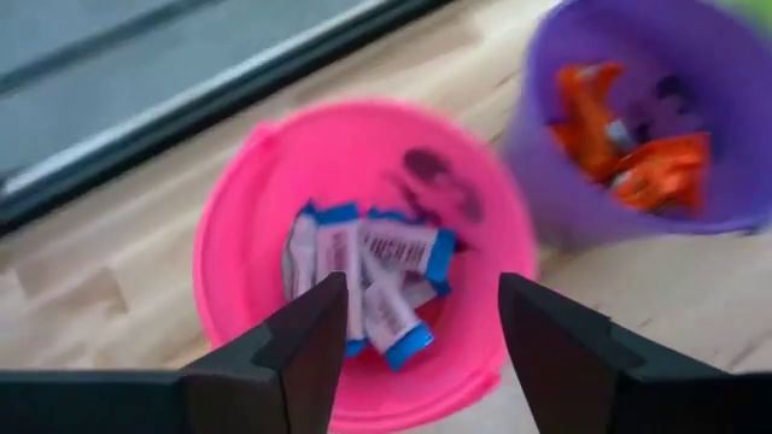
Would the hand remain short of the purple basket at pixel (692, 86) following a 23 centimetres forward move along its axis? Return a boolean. False
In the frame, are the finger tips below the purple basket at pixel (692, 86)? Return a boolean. True
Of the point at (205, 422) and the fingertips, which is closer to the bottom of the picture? The point at (205, 422)
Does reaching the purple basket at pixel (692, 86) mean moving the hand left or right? Right
